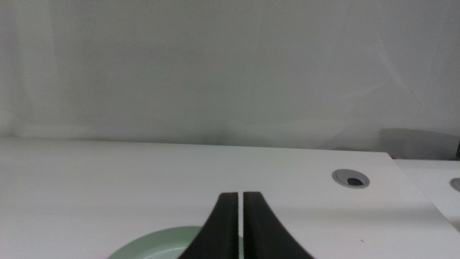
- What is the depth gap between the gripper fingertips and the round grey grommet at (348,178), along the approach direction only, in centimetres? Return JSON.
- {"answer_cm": 36.4}
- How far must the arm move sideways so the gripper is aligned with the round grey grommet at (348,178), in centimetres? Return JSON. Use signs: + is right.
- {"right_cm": 18.2}
